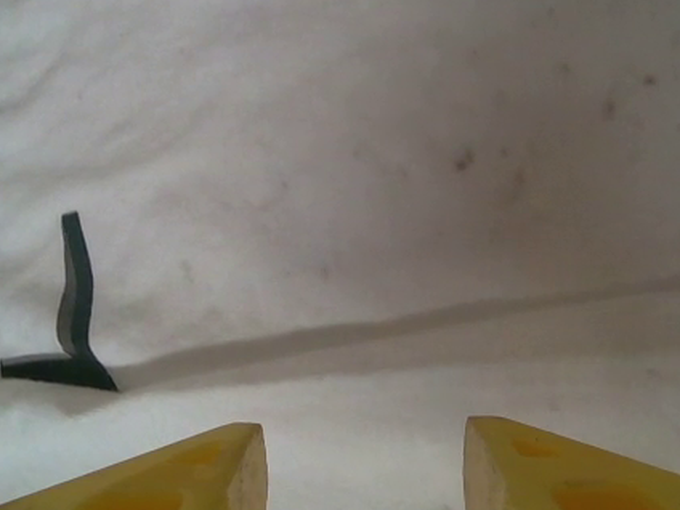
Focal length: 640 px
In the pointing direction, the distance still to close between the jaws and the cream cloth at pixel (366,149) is 7 centimeters.
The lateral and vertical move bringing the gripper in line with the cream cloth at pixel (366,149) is 0 centimeters to the right and 2 centimeters up.
